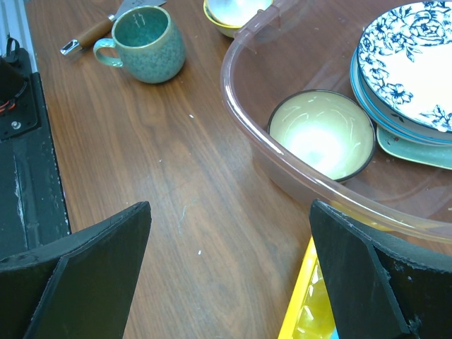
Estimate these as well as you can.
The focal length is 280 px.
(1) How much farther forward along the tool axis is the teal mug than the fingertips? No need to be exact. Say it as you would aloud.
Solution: three hundred eighty-four millimetres
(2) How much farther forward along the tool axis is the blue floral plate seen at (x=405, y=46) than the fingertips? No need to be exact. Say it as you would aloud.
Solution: two hundred eighty-six millimetres
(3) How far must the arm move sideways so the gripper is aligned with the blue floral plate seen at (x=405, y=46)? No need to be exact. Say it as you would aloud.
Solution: right by two hundred thirty-five millimetres
